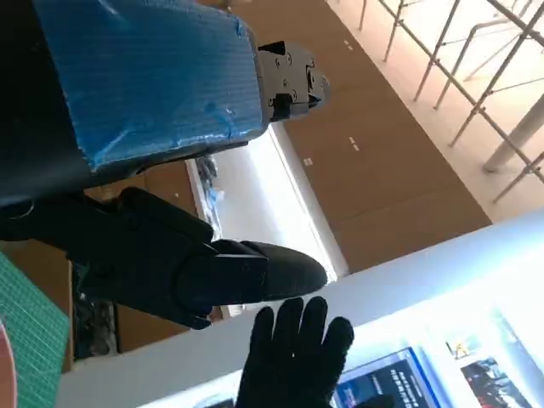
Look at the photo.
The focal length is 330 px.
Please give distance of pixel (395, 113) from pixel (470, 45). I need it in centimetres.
104.8 centimetres
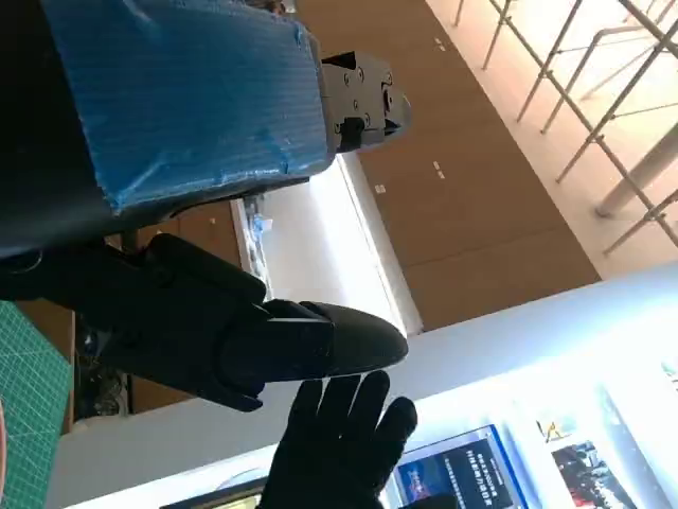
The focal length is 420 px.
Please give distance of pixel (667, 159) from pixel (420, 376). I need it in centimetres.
180.7 centimetres
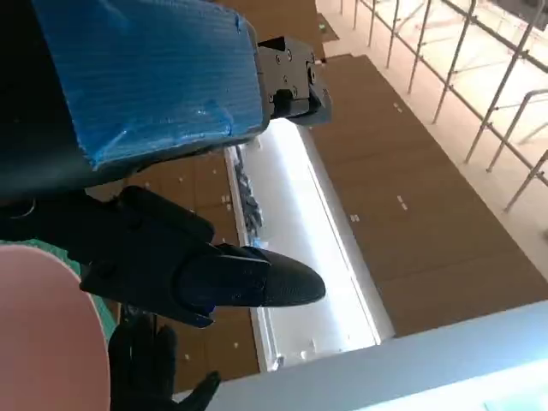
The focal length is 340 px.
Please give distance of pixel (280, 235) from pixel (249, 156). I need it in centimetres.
88.0 centimetres
